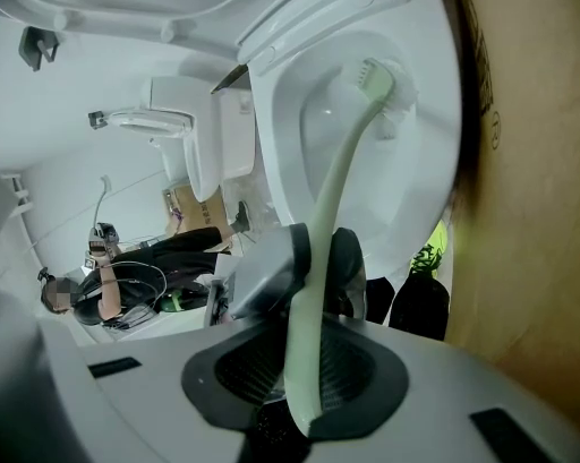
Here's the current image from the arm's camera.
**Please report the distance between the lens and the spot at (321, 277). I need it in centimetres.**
The depth is 9.6 centimetres.

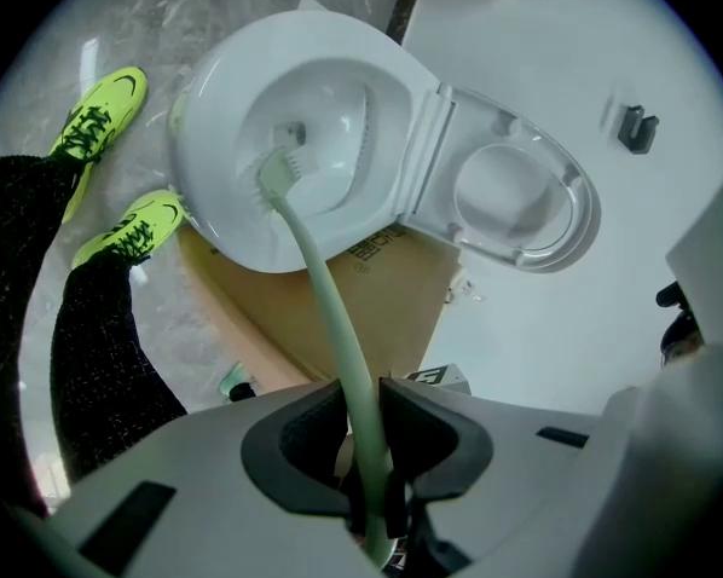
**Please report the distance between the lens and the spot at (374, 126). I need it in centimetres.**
The depth is 34.5 centimetres.

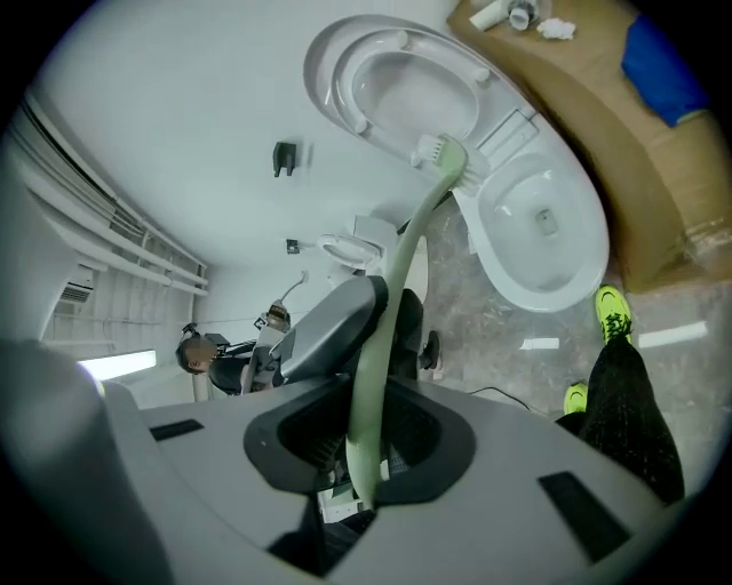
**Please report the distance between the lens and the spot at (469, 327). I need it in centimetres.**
The depth is 96.3 centimetres.

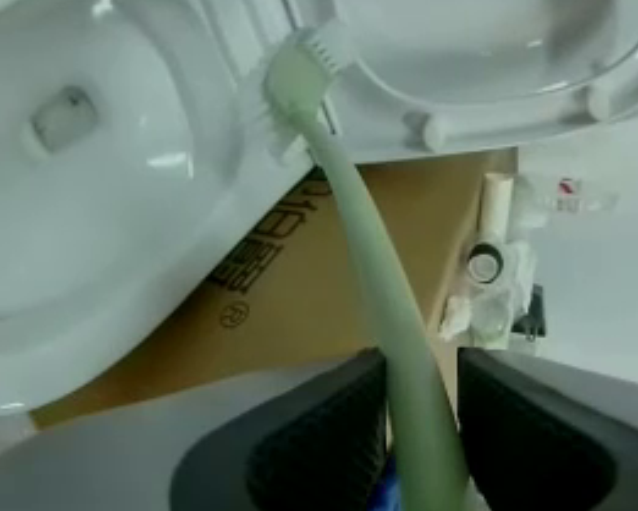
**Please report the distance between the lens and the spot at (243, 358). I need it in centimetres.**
The depth is 37.7 centimetres.

